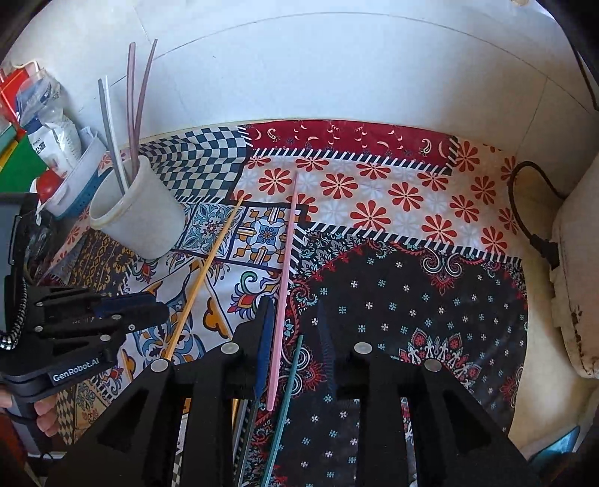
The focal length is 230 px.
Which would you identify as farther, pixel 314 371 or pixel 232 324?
pixel 232 324

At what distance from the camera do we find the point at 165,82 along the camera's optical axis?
0.21 metres

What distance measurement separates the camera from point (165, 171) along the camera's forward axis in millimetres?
312

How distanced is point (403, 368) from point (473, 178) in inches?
10.10

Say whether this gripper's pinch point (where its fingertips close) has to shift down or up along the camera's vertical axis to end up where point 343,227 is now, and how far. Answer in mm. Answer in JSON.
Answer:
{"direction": "up", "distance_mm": 56}

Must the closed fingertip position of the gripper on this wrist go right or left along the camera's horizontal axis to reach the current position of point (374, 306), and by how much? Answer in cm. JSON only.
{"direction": "right", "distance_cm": 6.7}

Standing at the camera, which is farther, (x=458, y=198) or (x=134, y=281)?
(x=134, y=281)

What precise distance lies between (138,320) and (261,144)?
24.5 centimetres

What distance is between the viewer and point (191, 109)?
25.6 cm

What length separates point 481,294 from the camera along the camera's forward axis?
159 mm

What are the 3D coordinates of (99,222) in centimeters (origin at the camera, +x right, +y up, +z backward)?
(-18.2, 2.3, -16.0)

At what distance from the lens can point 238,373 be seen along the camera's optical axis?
7.1 cm

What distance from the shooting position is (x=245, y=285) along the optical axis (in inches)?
8.15

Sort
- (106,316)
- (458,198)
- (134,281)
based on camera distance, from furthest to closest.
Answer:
1. (134,281)
2. (458,198)
3. (106,316)

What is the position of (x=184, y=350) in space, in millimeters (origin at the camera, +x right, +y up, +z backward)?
(-103, -98, -187)

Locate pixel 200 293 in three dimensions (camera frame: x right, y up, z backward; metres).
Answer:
(-0.090, -0.045, -0.210)

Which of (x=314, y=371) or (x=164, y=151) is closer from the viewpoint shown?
(x=314, y=371)

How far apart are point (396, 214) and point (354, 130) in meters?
0.10

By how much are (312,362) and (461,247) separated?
6.90 inches

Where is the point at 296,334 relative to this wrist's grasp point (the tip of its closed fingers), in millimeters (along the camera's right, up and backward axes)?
(2, -34, -50)

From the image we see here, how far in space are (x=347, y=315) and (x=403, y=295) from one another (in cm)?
5.1

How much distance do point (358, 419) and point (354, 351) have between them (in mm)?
117

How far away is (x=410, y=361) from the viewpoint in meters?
0.15

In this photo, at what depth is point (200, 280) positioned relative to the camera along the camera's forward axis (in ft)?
0.70

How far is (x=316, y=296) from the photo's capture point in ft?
0.62

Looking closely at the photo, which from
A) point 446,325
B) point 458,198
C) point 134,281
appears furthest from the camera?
point 134,281

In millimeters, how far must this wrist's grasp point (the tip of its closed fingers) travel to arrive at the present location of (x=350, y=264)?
88
